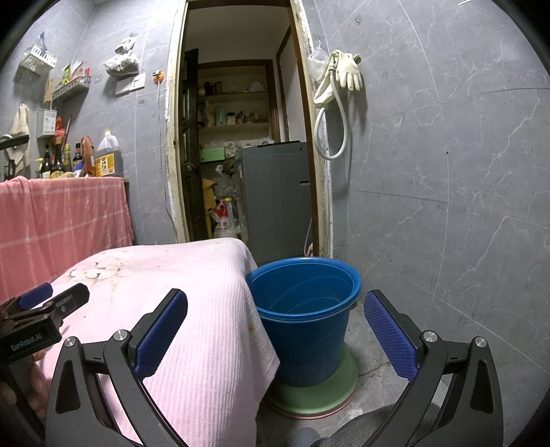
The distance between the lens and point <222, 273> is 322 mm.
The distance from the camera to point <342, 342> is 440 mm.
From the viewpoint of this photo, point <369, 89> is 667 mm away.
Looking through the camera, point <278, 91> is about 1911 mm away.
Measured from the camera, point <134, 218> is 849 mm away.
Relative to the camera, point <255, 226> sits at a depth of 1365 mm.
